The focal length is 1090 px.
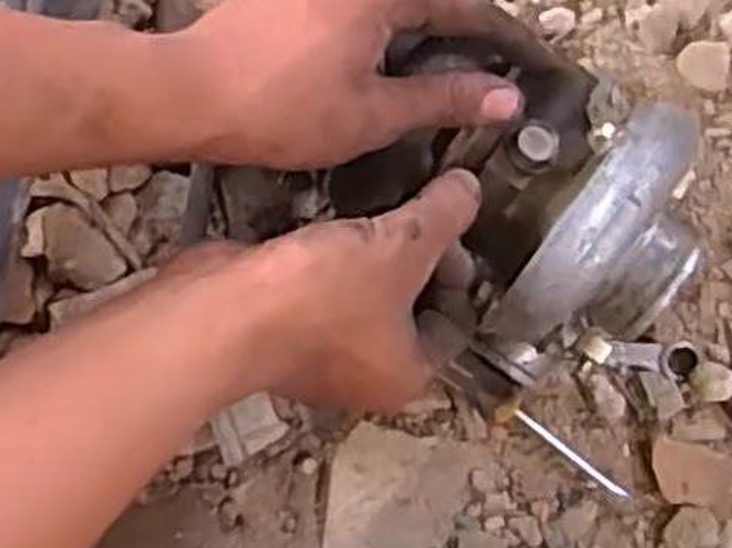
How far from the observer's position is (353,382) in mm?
403

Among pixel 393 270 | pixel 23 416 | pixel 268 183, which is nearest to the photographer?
pixel 23 416

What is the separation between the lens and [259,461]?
0.538 metres

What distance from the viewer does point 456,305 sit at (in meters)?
0.444

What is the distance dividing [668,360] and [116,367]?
297 millimetres

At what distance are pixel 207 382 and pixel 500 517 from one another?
0.226m

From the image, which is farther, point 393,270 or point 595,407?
point 595,407

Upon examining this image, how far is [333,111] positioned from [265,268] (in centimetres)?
6.0

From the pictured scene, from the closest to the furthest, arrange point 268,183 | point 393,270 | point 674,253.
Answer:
point 393,270 < point 674,253 < point 268,183

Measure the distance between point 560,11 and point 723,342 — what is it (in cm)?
19.7

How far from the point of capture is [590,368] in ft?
1.696

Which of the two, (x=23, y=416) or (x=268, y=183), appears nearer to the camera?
(x=23, y=416)

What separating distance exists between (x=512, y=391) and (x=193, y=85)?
0.230m

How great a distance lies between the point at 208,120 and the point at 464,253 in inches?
4.81

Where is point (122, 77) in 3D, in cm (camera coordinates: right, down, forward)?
(-7.8, -6.3, 35.4)

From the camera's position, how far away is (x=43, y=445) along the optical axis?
0.328m

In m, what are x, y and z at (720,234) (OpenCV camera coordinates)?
(0.185, -0.021, 0.559)

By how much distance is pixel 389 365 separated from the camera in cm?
40.2

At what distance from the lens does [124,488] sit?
0.336 m

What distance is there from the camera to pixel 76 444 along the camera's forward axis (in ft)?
1.085

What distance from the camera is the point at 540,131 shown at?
16.81 inches

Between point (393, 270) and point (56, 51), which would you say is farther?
point (393, 270)

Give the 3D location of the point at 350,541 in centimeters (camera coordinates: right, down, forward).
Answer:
(-0.7, 12.9, 52.9)
